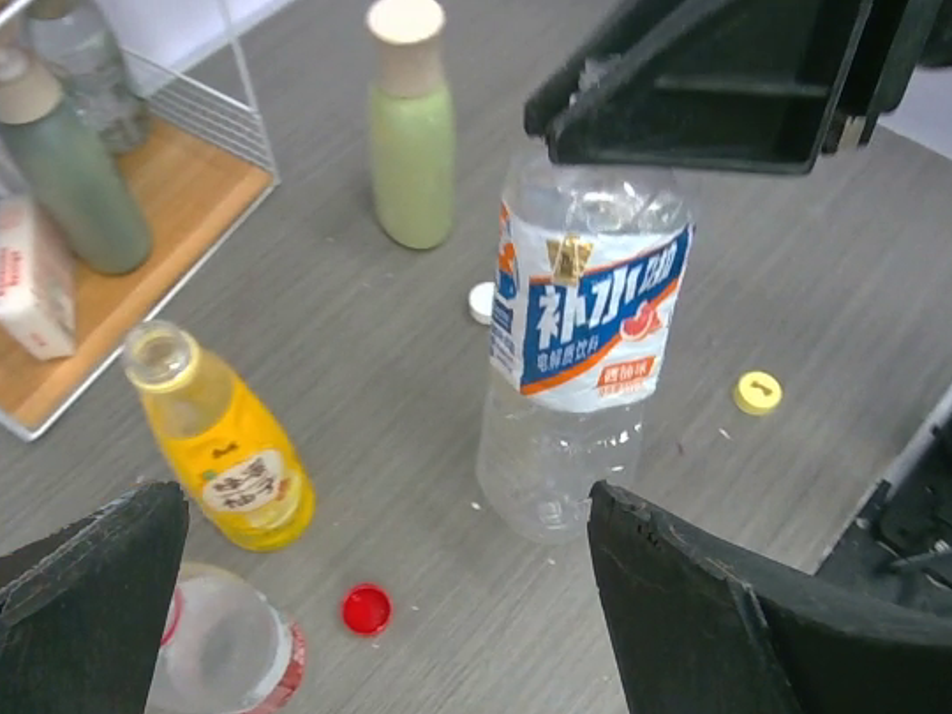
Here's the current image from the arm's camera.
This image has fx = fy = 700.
[request] Which is the shorter reach from the fingertips, the red cap at pixel (x=367, y=609) or the juice bottle at pixel (x=230, y=452)? Answer in a sentence.
[reply] The juice bottle — that one's closer.
[request] To get my fingers lined up with the yellow cap at pixel (x=757, y=392), which way and how far do I move sideways? Tell me briefly.
[reply] 0.259 m to the right or so.
[request] With 0.41 m more along my pointing direction, would I still be short of the yellow cap at pixel (x=757, y=392)?
[reply] No
